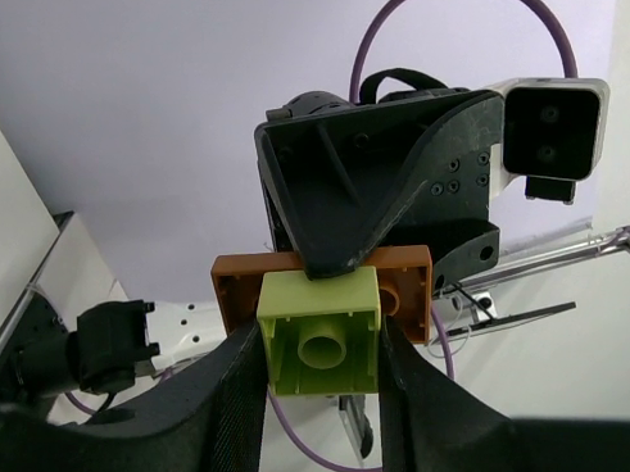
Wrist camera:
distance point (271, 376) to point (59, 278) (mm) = 630
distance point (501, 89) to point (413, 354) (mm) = 164
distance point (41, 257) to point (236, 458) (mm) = 656
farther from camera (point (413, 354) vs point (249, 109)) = point (249, 109)
